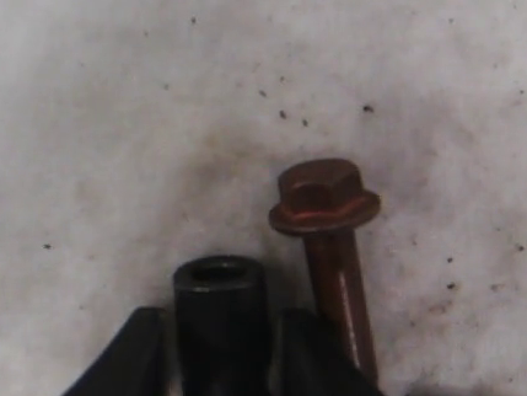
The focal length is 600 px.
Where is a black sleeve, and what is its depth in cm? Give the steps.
Position in the image: (222, 364)
Edge pixels: (178, 360), (271, 353)
Size in the image = √((271 - 178)² + (360 - 353)²) = 93 px
True size ≈ 1.7 cm
Depth = focal length · true size / size in the image = 600 · 1.7 / 93 = 11.0 cm
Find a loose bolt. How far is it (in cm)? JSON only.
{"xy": [333, 258], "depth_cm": 11.1}
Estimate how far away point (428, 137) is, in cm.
12.0
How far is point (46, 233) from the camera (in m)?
0.12
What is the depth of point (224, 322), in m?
0.11
